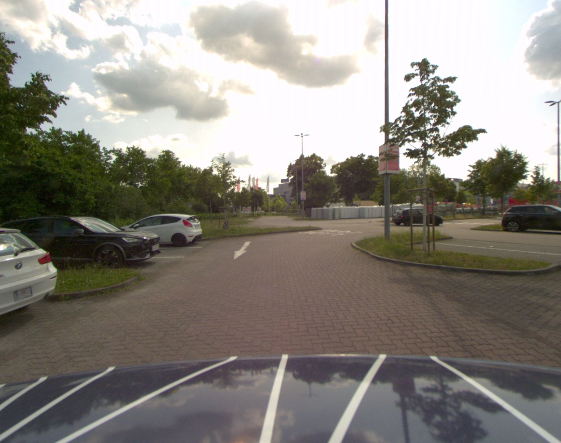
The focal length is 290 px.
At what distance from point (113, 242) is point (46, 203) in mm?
12814

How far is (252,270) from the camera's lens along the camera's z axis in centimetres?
800

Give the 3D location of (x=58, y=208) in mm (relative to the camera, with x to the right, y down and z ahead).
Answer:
(-12928, -781, 17081)

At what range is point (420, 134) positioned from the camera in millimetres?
8404

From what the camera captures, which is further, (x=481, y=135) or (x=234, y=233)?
(x=234, y=233)

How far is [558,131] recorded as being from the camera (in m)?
28.8

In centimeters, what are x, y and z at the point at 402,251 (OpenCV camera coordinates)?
(399, 98, 938)

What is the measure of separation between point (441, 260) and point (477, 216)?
35.8 meters

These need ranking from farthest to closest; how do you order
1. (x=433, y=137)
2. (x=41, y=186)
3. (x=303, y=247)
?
(x=41, y=186) > (x=303, y=247) > (x=433, y=137)

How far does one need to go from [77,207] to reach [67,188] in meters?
1.64

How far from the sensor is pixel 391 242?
10348 millimetres

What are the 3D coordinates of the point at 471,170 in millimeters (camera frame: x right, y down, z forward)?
(27095, -7298, 40220)

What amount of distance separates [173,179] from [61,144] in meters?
27.5

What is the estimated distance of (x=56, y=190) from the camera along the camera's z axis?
1592 cm

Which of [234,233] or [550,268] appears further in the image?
[234,233]

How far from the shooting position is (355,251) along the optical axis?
10.4 m

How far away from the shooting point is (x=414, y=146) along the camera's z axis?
8.61 meters

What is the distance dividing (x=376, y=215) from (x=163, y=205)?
31.5 metres

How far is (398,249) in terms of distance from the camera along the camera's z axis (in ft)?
31.5

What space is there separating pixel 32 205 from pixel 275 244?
12833mm

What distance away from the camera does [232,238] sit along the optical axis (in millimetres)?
16157

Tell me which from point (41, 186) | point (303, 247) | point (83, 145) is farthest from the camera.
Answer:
point (83, 145)

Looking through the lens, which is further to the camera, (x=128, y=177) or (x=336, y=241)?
(x=128, y=177)
